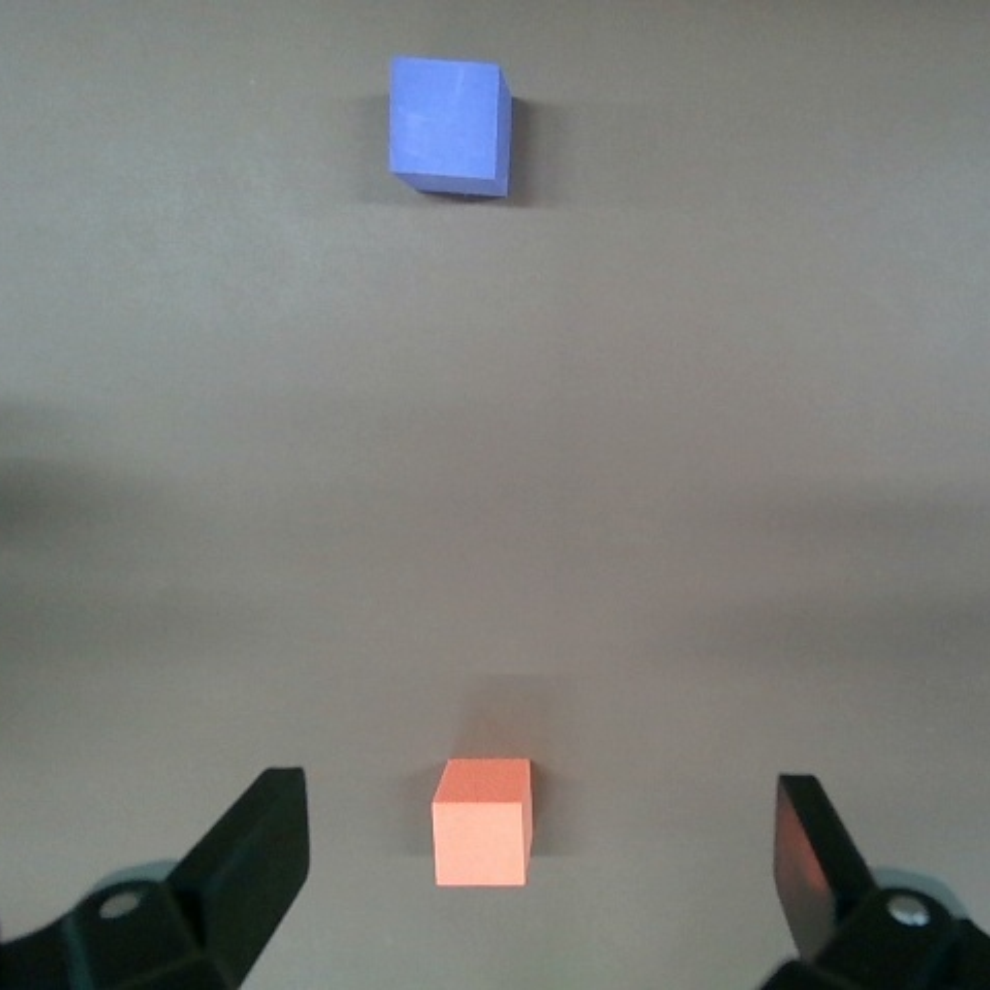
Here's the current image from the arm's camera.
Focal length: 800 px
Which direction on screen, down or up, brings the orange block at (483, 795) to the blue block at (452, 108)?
up
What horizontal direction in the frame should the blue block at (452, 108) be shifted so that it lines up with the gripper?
right
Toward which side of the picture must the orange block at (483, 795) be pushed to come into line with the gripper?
right
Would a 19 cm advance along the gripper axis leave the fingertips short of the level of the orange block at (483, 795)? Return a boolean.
true
